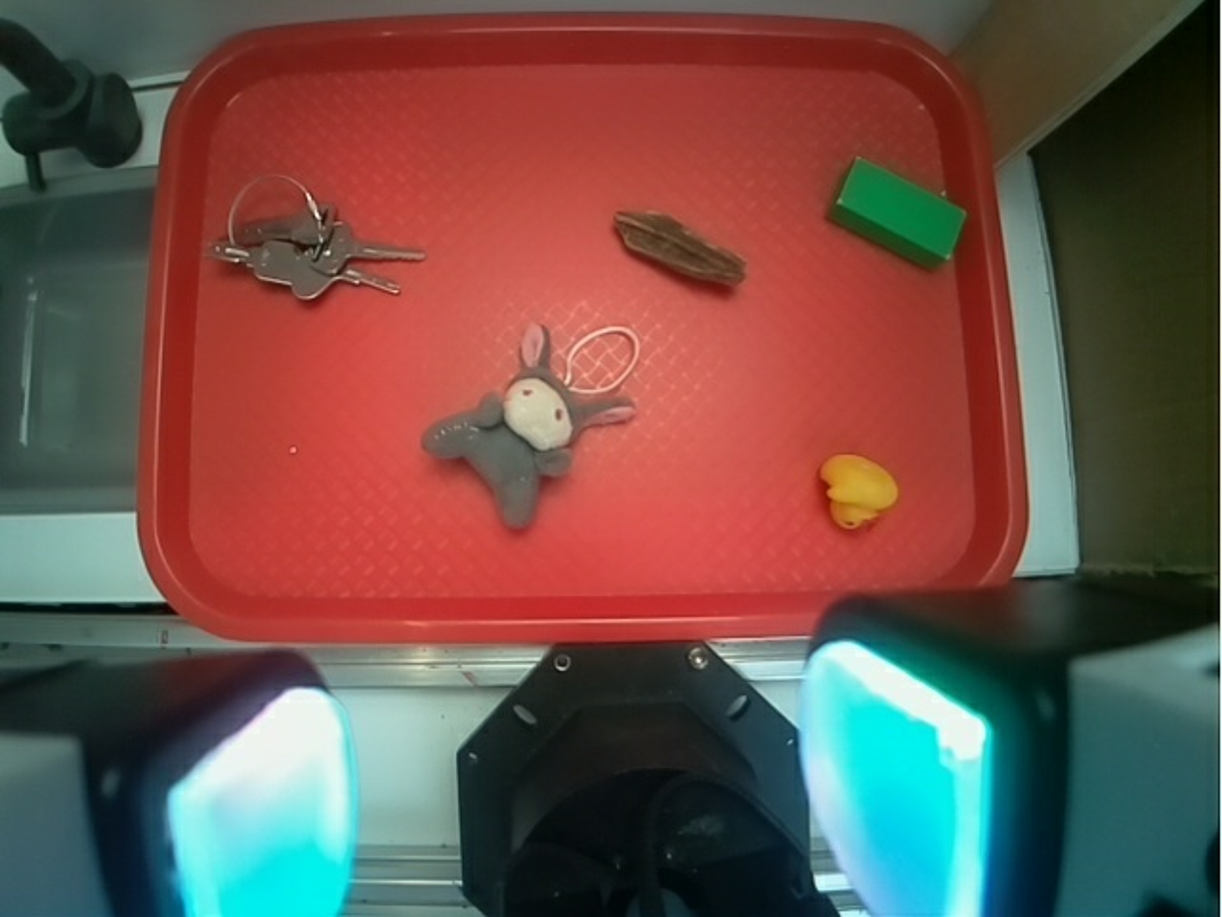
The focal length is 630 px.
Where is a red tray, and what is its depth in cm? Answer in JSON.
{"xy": [575, 554], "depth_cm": 22.9}
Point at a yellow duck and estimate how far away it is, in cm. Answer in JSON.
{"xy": [858, 490], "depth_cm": 22.1}
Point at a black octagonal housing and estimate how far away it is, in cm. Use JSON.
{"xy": [640, 784], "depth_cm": 16.3}
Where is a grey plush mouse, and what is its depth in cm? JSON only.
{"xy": [518, 430], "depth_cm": 21.2}
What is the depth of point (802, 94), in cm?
24.5
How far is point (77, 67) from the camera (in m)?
0.23
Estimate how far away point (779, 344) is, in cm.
23.7
